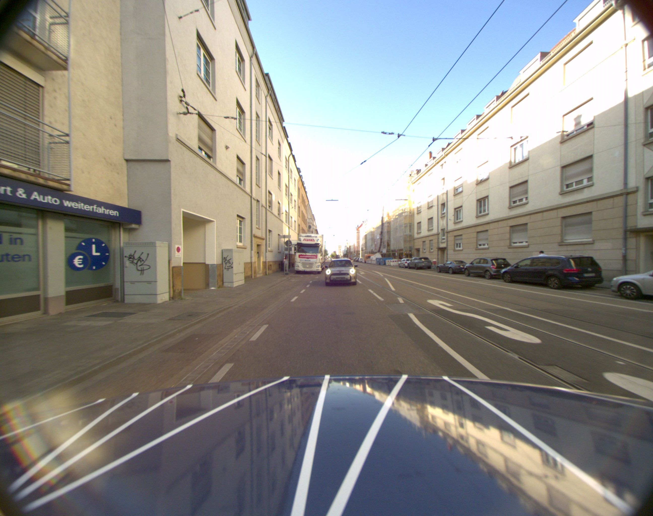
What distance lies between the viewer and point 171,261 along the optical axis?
7508 mm

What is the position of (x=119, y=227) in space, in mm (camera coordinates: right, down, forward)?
(-6404, -1002, 7053)

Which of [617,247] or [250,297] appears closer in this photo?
[250,297]

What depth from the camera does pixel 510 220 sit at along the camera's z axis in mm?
18846

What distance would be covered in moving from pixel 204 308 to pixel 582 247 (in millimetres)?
20013

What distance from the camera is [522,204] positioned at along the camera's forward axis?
57.7 ft

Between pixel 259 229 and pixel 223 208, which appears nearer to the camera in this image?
pixel 223 208

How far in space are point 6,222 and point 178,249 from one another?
4.14m

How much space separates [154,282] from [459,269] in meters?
21.5

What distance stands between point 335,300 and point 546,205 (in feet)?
56.3

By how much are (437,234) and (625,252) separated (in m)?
20.1

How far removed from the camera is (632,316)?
241 inches

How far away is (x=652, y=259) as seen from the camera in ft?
35.7

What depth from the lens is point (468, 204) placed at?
24.5m

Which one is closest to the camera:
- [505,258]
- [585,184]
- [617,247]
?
[617,247]

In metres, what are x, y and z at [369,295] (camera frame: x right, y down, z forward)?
(1.73, 1.44, 9.38)

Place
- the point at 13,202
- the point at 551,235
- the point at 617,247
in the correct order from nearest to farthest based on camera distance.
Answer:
the point at 13,202 < the point at 617,247 < the point at 551,235

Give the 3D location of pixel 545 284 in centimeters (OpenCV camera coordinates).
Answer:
(1106, 122, 1167)

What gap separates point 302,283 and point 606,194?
17557 millimetres

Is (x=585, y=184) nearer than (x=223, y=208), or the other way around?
(x=223, y=208)

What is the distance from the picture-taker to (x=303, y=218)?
45412mm

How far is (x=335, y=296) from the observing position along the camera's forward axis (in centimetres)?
950

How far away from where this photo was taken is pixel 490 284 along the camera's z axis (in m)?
13.2
